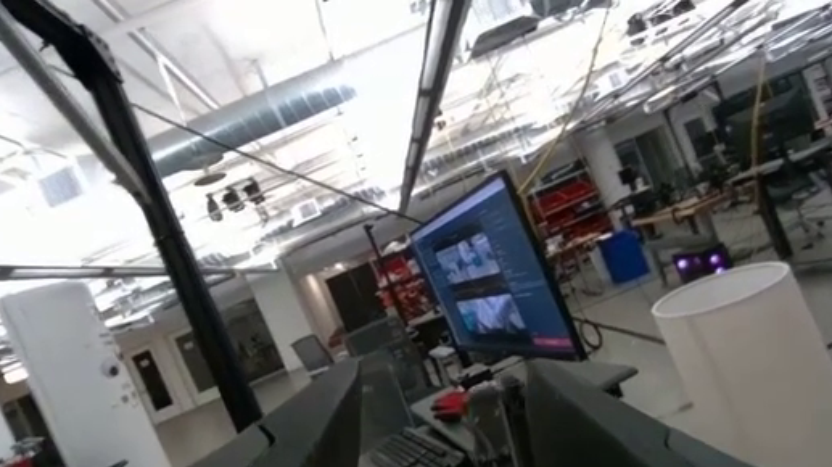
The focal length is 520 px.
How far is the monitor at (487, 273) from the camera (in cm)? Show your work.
Physical span ≈ 41.7 cm
Endpoints: (456, 201), (523, 355)
Apparent span = √((523 - 456)² + (355 - 201)²) = 168 px
Depth = focal length · physical span / apparent span = 520 · 41.7 / 168 = 129.1 cm
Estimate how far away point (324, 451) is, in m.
0.072
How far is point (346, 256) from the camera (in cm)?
565.9
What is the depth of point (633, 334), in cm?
493.0
